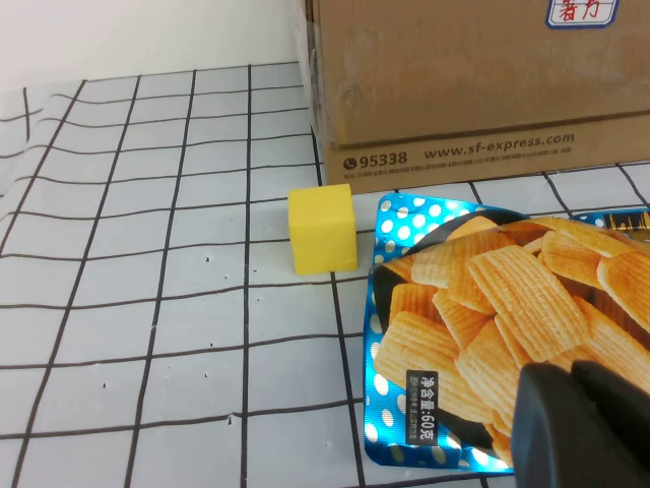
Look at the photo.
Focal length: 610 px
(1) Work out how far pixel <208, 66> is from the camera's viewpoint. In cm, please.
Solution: Approx. 55.9 centimeters.
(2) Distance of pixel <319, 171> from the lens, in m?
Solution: Approx. 0.426 meters.
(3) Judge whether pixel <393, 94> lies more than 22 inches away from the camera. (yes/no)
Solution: No.
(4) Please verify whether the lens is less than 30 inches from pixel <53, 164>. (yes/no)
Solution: Yes.
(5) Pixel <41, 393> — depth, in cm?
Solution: Approx. 29.5 centimeters.
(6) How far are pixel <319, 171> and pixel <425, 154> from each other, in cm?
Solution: Approx. 7.9 centimeters.
